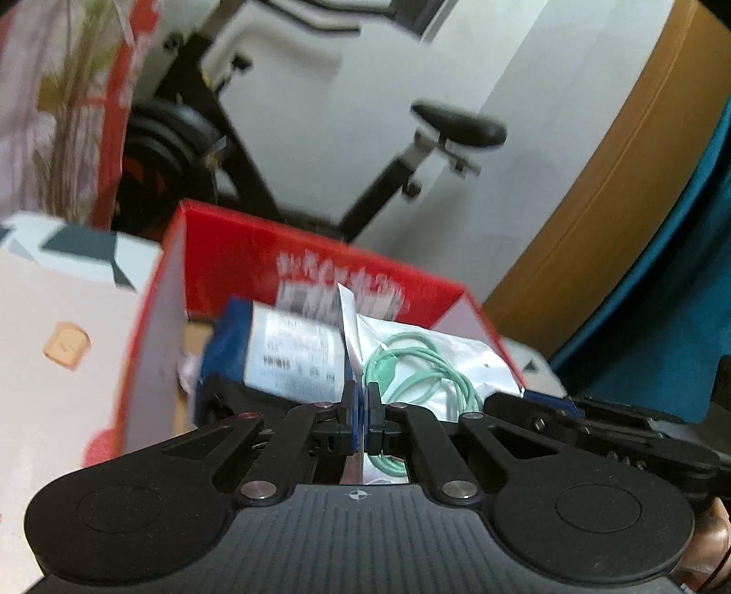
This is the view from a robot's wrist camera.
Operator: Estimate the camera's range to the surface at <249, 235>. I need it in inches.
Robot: About 10.5 inches from the camera.
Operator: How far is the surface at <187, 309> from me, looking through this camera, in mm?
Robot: Close to 296 millimeters.
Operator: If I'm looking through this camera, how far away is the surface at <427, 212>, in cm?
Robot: Close to 112.0 centimeters.
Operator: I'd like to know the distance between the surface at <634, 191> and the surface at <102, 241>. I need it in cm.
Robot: That's roughly 94.4 centimeters.
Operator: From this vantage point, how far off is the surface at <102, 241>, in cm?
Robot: 32.5 centimeters from the camera.
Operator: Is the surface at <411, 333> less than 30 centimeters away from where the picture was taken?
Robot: yes
